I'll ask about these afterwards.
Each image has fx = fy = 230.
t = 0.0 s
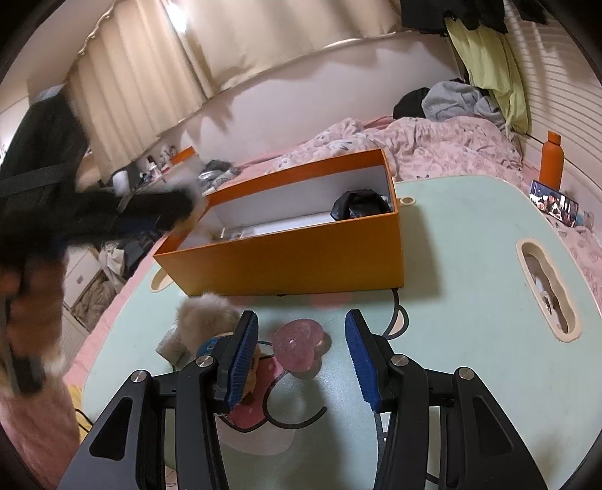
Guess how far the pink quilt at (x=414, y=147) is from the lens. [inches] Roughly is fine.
29 inches
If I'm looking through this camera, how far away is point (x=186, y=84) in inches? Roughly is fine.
42 inches
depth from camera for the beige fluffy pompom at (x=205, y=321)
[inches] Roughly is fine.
7 inches
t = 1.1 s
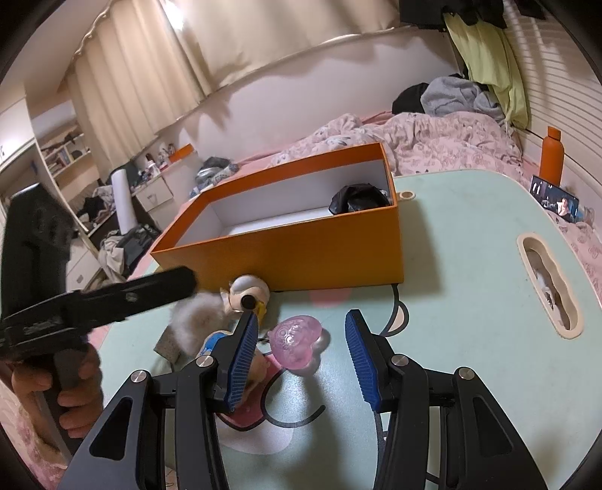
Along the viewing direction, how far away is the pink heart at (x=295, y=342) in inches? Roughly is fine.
6 inches
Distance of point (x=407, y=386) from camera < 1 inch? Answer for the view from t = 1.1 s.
no
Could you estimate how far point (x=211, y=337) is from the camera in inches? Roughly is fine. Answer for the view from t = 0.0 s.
6 inches
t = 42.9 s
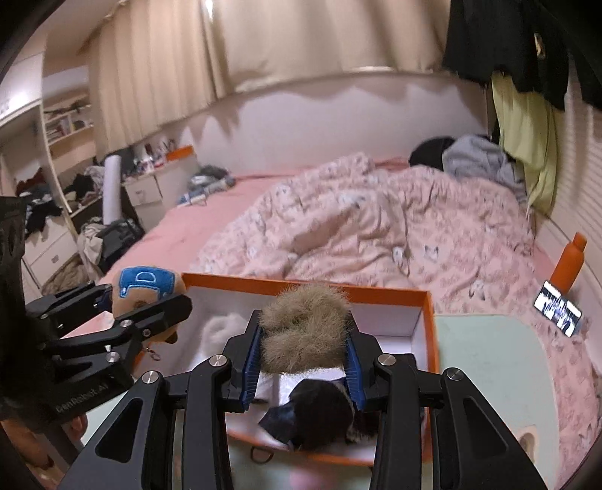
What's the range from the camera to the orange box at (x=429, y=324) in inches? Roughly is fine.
6 inches
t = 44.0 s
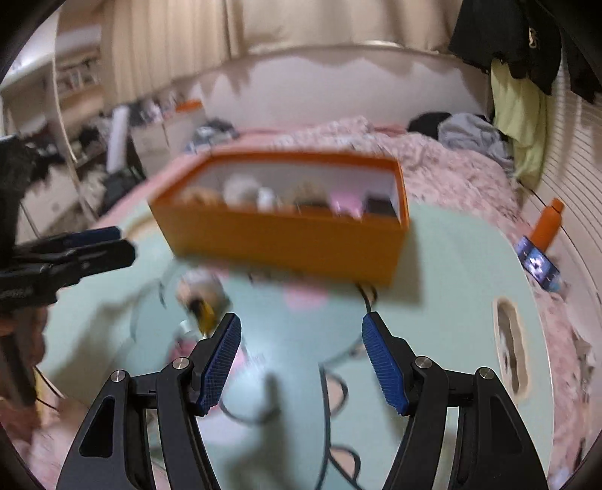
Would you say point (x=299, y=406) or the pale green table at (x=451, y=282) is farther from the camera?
the pale green table at (x=451, y=282)
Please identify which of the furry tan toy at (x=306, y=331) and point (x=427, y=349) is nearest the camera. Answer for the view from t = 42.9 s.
the furry tan toy at (x=306, y=331)
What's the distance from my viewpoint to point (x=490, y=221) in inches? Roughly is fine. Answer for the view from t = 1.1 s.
7 inches
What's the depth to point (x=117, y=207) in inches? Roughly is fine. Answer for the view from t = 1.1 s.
52 inches
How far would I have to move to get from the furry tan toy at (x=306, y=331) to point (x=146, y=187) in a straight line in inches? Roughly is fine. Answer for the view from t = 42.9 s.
61 inches
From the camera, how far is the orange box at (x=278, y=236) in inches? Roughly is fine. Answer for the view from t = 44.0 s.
7 inches
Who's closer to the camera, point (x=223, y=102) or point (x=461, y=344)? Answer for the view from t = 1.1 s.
point (x=461, y=344)
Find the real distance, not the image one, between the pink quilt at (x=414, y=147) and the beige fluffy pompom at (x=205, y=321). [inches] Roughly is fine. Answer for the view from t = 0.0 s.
35 inches
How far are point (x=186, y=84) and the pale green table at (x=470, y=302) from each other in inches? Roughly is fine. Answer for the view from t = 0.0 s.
68 inches
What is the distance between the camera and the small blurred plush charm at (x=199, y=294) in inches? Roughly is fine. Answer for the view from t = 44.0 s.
6 inches
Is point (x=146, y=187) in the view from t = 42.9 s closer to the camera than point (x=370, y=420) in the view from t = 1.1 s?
no
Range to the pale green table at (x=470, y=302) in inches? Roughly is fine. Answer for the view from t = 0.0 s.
5 inches
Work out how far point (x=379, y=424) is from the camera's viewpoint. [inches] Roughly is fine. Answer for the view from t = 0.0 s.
4 inches
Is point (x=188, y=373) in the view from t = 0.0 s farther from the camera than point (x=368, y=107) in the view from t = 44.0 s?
no
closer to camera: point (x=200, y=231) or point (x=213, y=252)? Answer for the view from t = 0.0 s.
point (x=213, y=252)
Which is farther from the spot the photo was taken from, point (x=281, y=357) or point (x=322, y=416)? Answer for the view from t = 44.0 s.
point (x=281, y=357)
